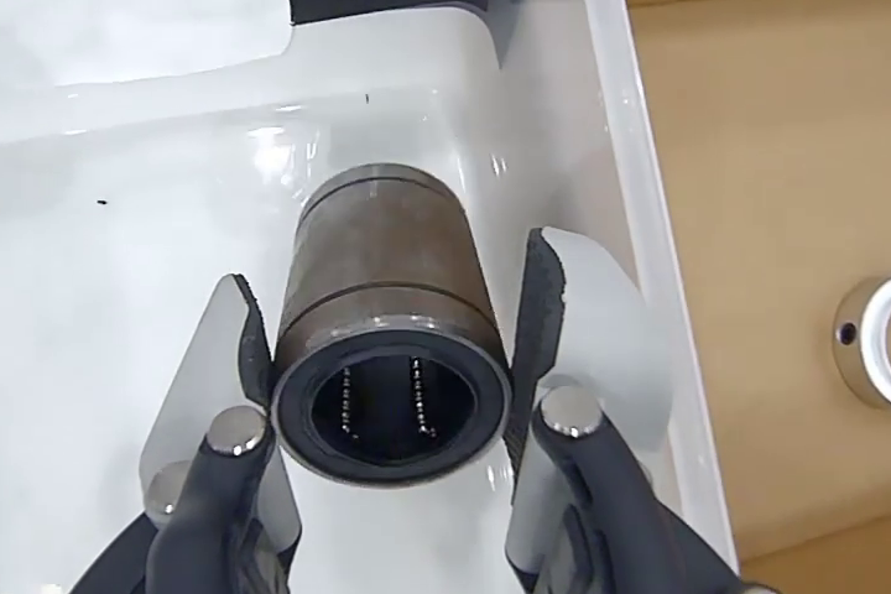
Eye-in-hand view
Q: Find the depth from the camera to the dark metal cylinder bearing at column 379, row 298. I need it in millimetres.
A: 109
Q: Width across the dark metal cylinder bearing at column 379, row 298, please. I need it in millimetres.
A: 42
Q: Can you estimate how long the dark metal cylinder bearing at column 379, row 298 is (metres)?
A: 0.073
